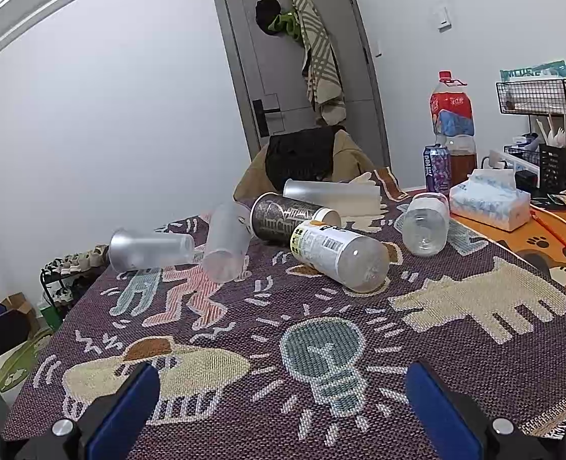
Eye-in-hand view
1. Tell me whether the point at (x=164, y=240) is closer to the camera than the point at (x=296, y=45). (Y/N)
Y.
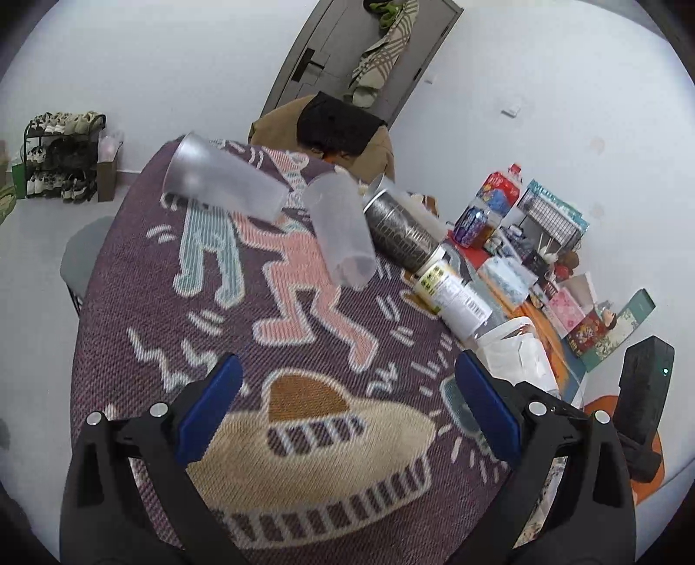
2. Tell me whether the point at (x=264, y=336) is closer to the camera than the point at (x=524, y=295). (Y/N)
Y.
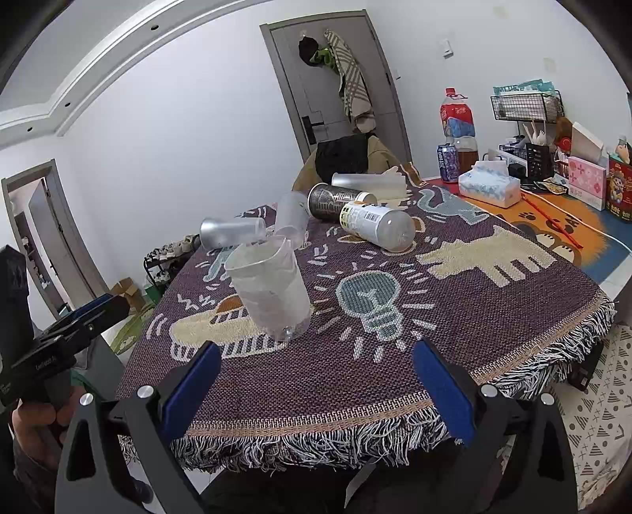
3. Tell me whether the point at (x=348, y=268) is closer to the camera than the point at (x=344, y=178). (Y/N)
Y.
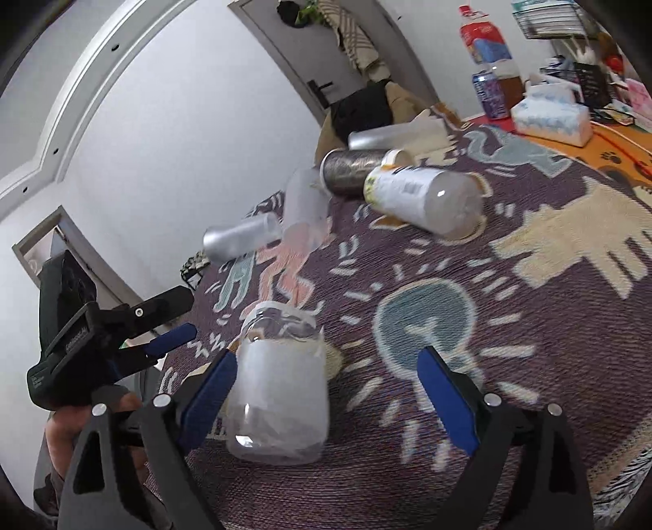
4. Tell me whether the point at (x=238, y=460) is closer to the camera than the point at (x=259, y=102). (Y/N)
Y.
